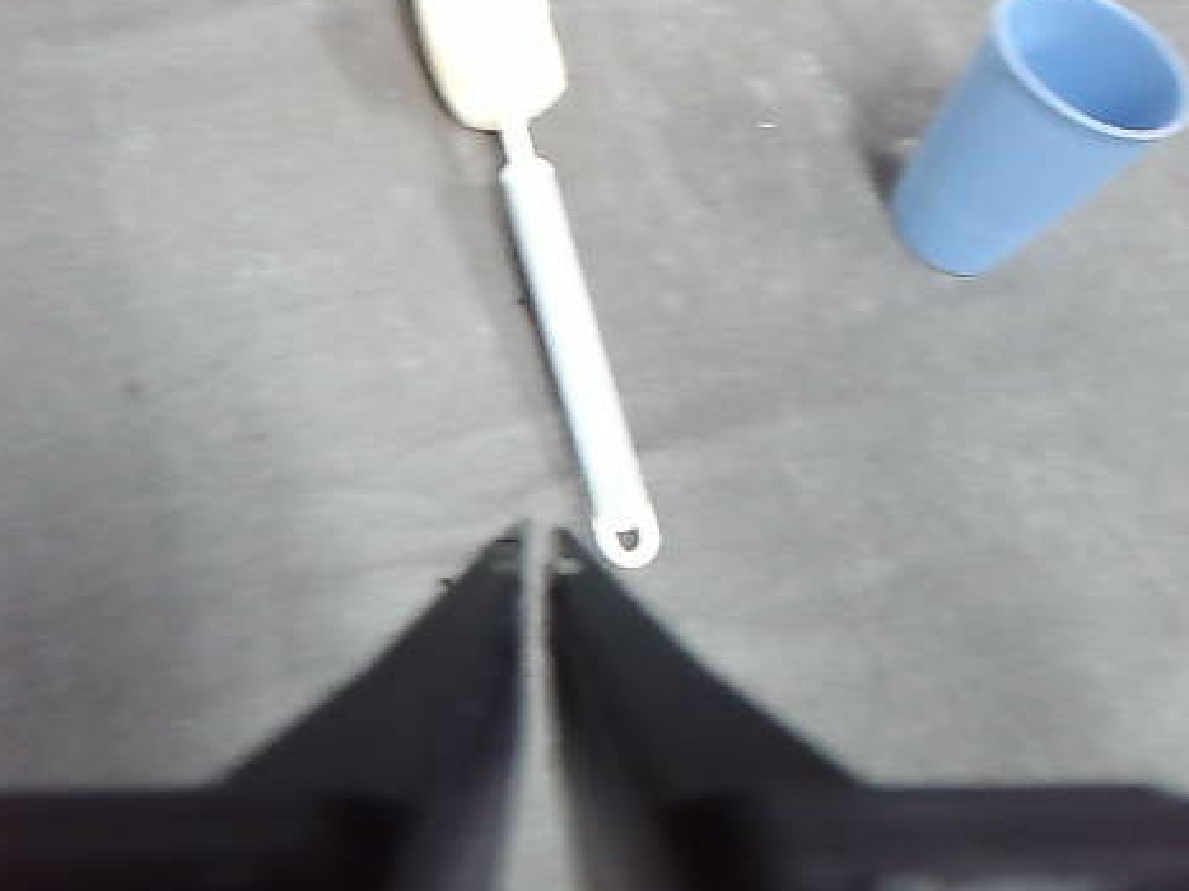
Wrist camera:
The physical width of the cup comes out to seventy-one millimetres.
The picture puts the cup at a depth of four hundred thirty-six millimetres.
